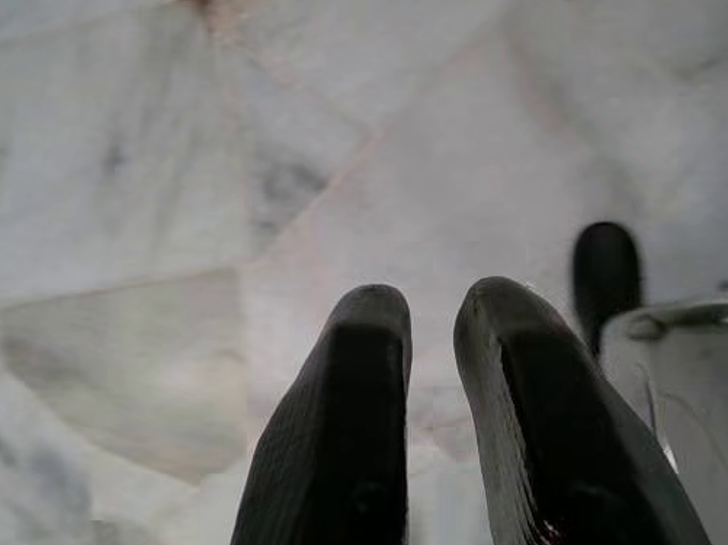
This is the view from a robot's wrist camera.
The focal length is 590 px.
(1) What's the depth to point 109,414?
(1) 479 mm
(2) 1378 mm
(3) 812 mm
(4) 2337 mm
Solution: 3
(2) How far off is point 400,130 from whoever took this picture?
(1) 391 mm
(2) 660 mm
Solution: 2
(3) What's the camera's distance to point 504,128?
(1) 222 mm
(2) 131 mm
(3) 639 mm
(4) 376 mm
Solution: 3
